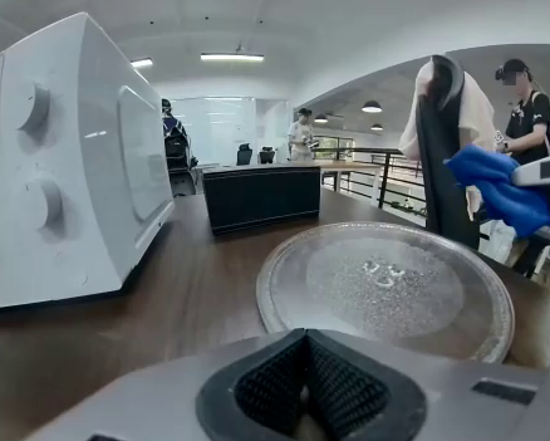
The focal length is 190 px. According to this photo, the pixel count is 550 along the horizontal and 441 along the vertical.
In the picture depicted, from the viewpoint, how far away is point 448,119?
0.283 meters

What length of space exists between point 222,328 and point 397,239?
247mm

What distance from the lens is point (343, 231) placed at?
26.8 centimetres

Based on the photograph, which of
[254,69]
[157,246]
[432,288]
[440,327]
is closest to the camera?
[440,327]

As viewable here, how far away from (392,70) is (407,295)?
3.473 metres

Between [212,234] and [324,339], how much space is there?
0.852 ft

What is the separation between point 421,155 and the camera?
0.291 meters

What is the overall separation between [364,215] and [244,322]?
32.1cm

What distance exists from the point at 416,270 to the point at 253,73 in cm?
557.6

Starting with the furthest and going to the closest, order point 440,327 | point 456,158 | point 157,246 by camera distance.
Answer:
1. point 157,246
2. point 456,158
3. point 440,327

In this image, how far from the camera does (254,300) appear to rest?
0.163 m

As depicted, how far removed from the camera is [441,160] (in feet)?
0.925

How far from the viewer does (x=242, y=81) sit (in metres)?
4.258

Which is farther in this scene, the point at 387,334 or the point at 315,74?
the point at 315,74

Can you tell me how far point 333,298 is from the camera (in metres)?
0.150

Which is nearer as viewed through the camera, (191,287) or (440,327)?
(440,327)

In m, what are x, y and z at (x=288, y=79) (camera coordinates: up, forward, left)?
(3.714, 4.429, -0.239)

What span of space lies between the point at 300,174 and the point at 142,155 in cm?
24.8

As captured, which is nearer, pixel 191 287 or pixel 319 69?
pixel 191 287

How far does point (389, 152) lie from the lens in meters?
2.351

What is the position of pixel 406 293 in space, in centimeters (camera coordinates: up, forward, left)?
(-6.7, 14.2, -12.1)

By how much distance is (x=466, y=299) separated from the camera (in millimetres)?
118

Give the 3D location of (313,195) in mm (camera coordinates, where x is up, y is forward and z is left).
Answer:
(48, 353, -72)
